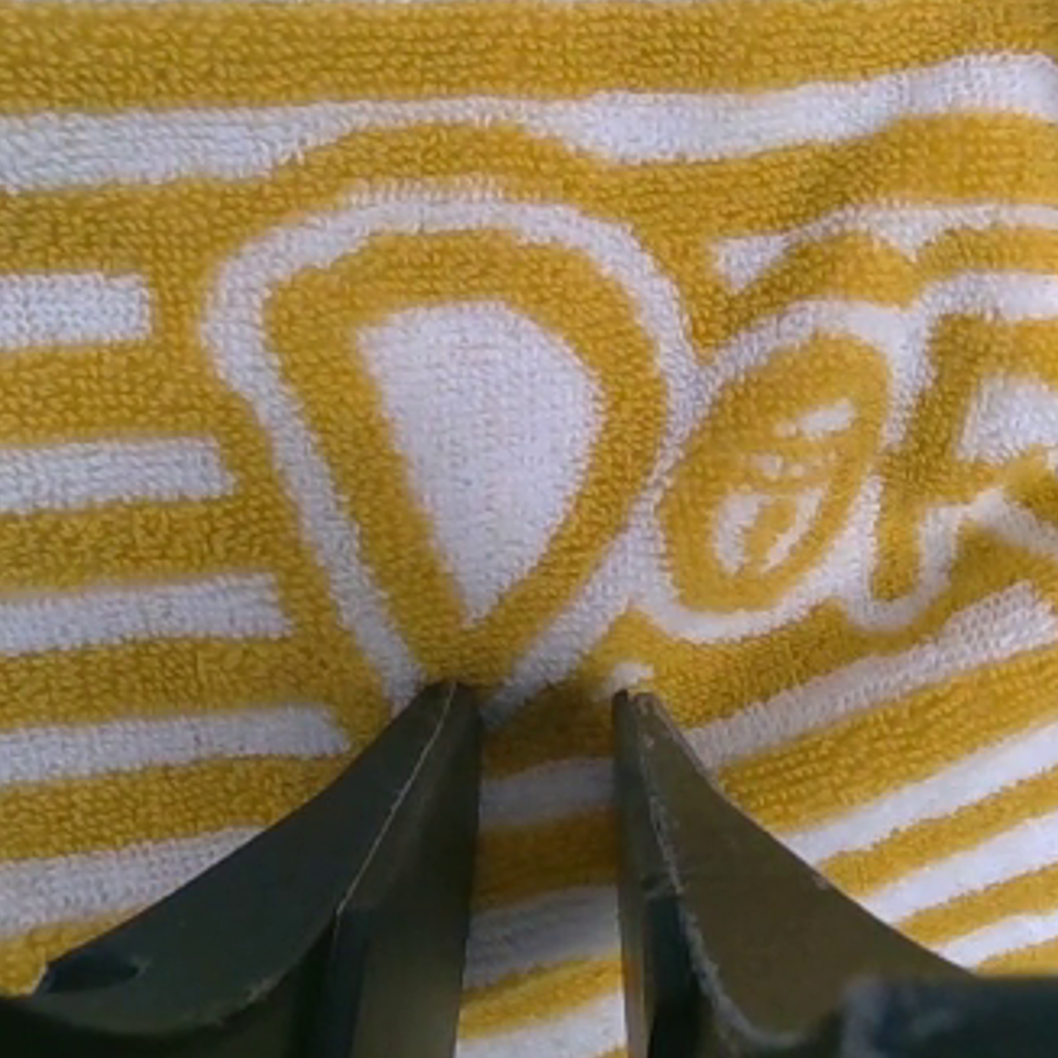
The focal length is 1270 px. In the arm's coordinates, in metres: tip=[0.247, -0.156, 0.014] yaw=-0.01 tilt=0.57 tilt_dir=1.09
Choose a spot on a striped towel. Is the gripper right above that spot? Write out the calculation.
Striped towel: pixel (923, 250)
Spot straight below the gripper: (527, 688)
Error right in the image ≈ 0.048 m
Error up in the image ≈ 0.051 m
Image right, in the arm's axes = (cos(yaw), sin(yaw)) = (cos(-0.01), sin(-0.01)) = (1.000, -0.010)
Image up, in the arm's axes = (-sin(yaw), cos(yaw)) = (0.010, 1.000)
Move = error right × image right + error up × image up = 0.048 × (1.000, -0.010) + 0.051 × (0.010, 1.000) = (0.049, 0.051) m
Target = tip + move = (0.247, -0.156) + (0.049, 0.051) = (0.296, -0.105) m
Length of the move = √(0.049² + 0.051²) = 0.071 m
Lined up (within 0.02 m)? 0.071 ≥ 0.02, so no
